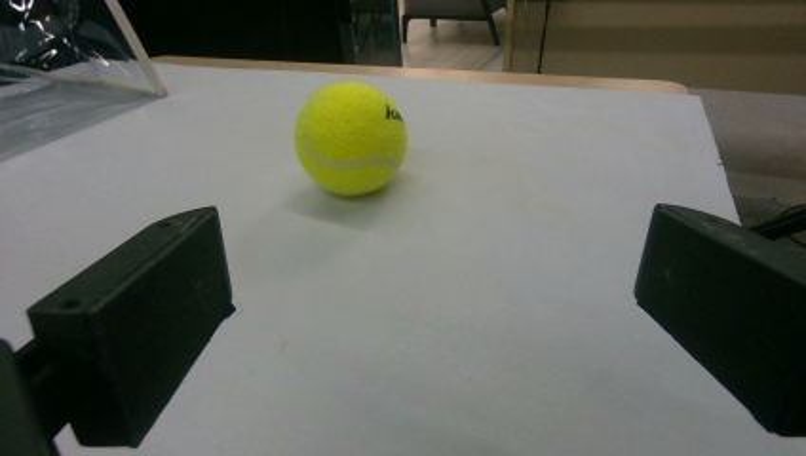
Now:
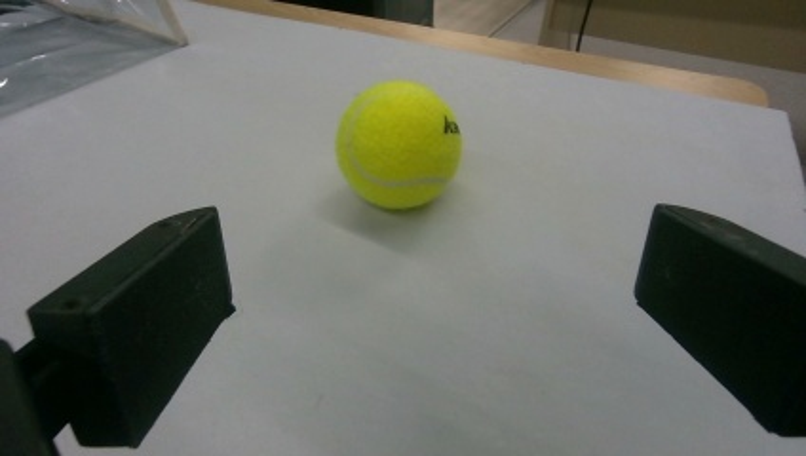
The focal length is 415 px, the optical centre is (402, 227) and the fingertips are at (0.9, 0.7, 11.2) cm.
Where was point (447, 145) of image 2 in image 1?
[390, 128]
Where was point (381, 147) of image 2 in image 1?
[331, 132]
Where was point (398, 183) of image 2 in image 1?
[350, 164]
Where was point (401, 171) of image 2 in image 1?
[351, 152]
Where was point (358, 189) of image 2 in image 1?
[316, 177]
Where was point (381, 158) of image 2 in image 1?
[332, 142]
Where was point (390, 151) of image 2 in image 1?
[340, 134]
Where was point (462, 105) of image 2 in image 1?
[416, 116]
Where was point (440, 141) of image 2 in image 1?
[383, 125]
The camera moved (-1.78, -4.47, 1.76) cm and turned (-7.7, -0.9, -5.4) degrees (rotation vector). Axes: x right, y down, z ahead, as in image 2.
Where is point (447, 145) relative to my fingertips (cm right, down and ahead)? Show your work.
In image 1: (390, 128)
Lens distortion: small
Without the rotation = (390, 128) rotated by (7.7, 0.9, 5.4) degrees = (409, 66)
Parallax in y = 66 - 145 = -79 px
Pixels from centre = 66 - 227 = -161 px
Depth = (focal length · move down - pixels from centre · move ahead) / parallax = (415 · (-4.47) - (-161) · 1.76) / (-79) = (-1855.05 - (-283.36)) / (-79) = -1571.69 / (-79) = 19.9 cm
Right of the camera = (x - centre x) · depth / focal length = (447 - 402) · 19.9 / 415 = 2.2 cm
Down from the camera = (y - centre y) · depth / focal length = (145 - 227) · 19.9 / 415 = -3.9 cm
From the fingertips = (right, down, depth) - fingertips = (2.2, -3.9, 19.9) - (0.9, 0.7, 11.2) = (1.3, -4.6, 8.7) cm
If I closed now, would that point be between the fingertips? no
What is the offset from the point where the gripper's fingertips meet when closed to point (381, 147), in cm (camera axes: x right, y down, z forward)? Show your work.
In image 1: (331, 132)
Lens distortion: small
Without the rotation = (331, 132) rotated by (7.7, 0.9, 5.4) degrees = (347, 65)
Parallax in y = 65 - 147 = -82 px
Pixels from centre = 65 - 227 = -162 px
Depth = (focal length · move down - pixels from centre · move ahead) / parallax = (415 · (-4.47) - (-162) · 1.76) / (-82) = (-1855.05 - (-285.12)) / (-82) = -1569.93 / (-82) = 19.1 cm
Right of the camera = (x - centre x) · depth / focal length = (381 - 402) · 19.1 / 415 = -1.0 cm
Down from the camera = (y - centre y) · depth / focal length = (147 - 227) · 19.1 / 415 = -3.7 cm
From the fingertips = (right, down, depth) - fingertips = (-1.0, -3.7, 19.1) - (0.9, 0.7, 11.2) = (-1.9, -4.4, 7.9) cm
If I closed now, would that point be between the fingertips? no
